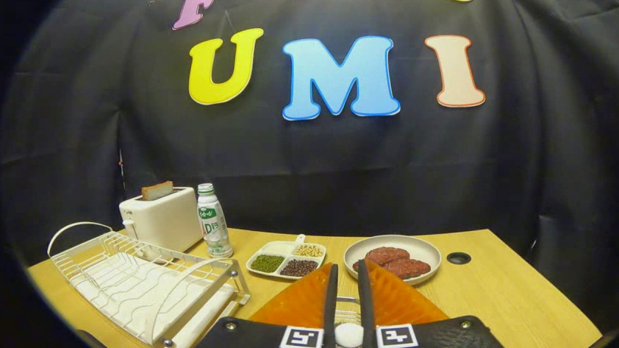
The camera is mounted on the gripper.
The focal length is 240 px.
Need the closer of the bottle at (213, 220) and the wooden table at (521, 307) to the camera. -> The wooden table.
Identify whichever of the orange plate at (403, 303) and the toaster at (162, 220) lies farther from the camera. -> The toaster.
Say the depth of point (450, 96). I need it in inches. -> 23.4 inches.
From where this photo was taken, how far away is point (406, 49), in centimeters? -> 60.6 centimeters.
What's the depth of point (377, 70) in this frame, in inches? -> 24.9 inches.
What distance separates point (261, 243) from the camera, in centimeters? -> 59.5 centimeters.
